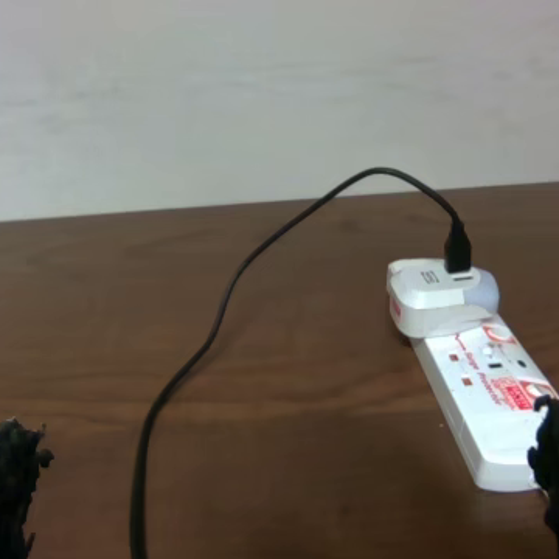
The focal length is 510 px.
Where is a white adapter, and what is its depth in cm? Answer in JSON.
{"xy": [486, 379], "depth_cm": 30.2}
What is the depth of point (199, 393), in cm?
34.6
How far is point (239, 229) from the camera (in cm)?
56.1
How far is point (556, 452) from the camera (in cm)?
8.8
